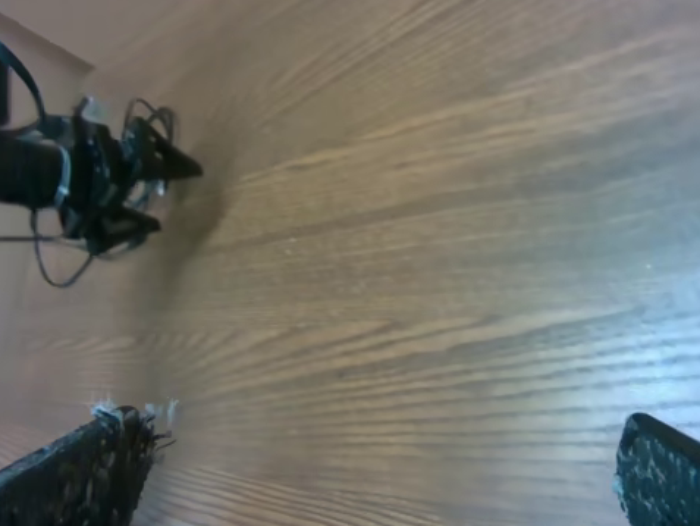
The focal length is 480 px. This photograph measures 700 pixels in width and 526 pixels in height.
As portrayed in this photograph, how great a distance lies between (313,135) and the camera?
45.8 cm

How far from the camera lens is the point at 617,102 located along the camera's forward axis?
270 mm

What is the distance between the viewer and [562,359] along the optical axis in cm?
25.3

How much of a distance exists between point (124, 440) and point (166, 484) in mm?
435

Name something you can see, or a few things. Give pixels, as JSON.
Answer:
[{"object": "cables", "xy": [46, 238]}]

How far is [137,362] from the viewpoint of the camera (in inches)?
22.07

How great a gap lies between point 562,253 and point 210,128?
1.550 feet

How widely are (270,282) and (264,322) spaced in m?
0.04

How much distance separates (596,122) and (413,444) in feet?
0.75

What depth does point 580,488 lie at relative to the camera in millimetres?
231

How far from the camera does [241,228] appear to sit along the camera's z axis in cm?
49.5

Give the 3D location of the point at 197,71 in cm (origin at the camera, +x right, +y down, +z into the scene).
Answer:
(-20.9, -26.5, 67.4)

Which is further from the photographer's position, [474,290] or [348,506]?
[348,506]

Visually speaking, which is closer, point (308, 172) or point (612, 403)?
point (612, 403)

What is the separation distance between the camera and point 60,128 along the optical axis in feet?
1.51

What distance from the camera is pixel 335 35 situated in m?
0.48

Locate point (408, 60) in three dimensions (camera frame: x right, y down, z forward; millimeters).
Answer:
(50, -171, 399)

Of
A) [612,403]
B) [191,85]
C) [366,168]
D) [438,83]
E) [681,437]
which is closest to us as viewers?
[681,437]
